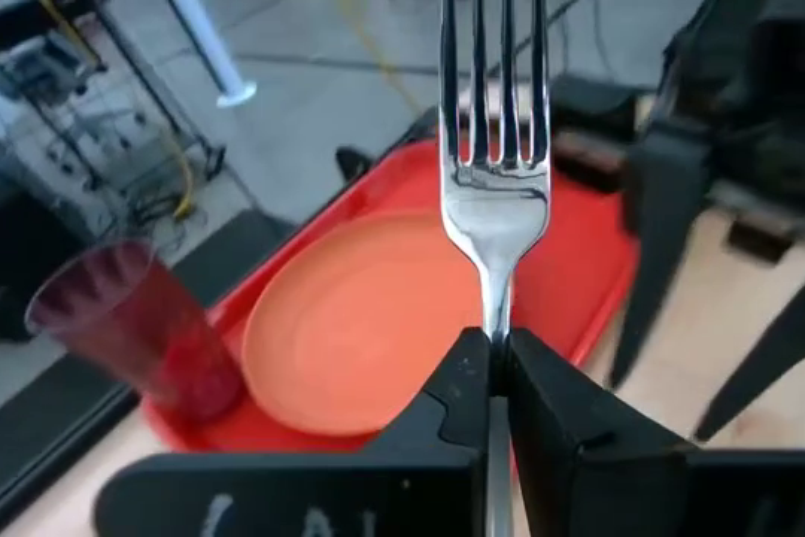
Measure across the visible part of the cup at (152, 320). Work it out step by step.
Actual size ≈ 8.4 cm
Edge pixels: (118, 378), (176, 281)
Apparent size = √((176 - 118)² + (378 - 281)²) = 113 px
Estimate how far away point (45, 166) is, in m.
2.89
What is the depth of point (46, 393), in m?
1.83
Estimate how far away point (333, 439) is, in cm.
38.7
